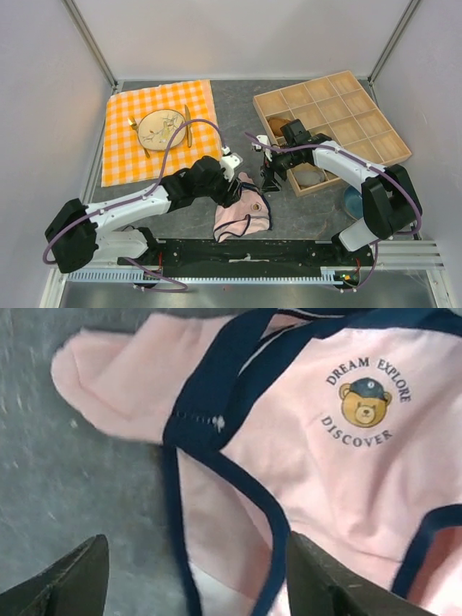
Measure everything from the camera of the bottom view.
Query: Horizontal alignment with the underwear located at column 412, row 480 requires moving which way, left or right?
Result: right
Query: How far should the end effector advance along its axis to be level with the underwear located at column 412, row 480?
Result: 44 millimetres
